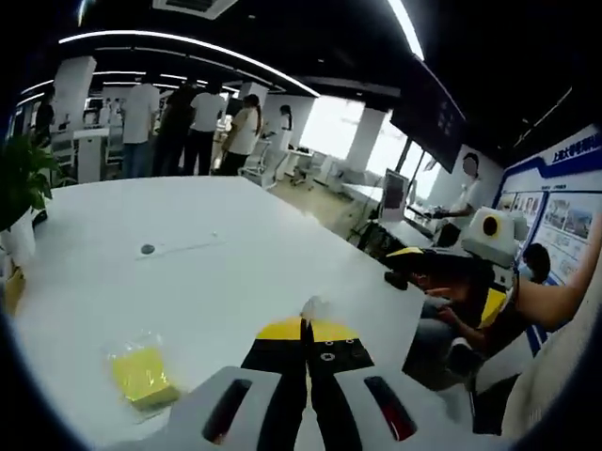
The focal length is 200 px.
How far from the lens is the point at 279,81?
4.991 meters

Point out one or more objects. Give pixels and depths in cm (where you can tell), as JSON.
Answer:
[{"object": "clear plastic bag", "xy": [141, 374]}, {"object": "white table", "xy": [235, 272], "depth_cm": 46.4}]

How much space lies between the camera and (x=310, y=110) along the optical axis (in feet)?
17.539

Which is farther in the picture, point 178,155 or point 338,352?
point 178,155

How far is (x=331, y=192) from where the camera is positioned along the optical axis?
16.076 ft

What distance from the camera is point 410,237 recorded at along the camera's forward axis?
2.812 ft

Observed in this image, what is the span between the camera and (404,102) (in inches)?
23.11

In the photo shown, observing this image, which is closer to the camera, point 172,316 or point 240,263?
point 172,316

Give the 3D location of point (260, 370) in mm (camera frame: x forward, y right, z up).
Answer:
(61, -17, -56)

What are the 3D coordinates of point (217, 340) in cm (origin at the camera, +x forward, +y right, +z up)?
(28.4, -15.4, -20.2)

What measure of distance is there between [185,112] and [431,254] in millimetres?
2737

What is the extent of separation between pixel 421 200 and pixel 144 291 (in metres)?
4.744

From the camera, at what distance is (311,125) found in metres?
5.378

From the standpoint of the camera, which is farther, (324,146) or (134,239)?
(324,146)

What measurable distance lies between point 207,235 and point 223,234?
5.4 cm

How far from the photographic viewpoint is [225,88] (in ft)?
18.456

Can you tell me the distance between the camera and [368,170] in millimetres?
4636

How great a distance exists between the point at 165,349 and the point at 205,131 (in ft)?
8.592
